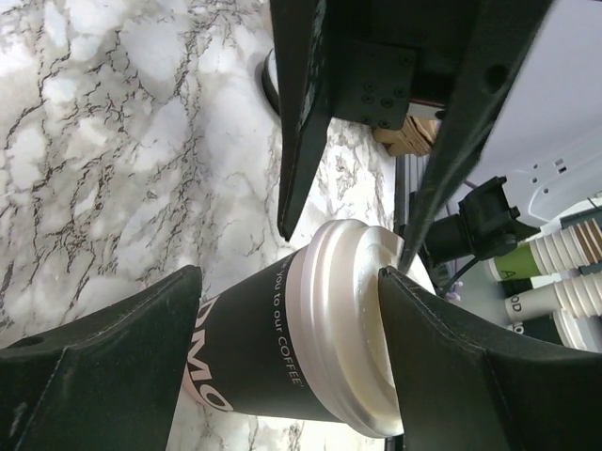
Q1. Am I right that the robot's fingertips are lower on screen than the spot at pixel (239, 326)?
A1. No.

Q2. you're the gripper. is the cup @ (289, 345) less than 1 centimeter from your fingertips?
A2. No.

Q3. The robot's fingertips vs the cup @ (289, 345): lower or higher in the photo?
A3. Higher.

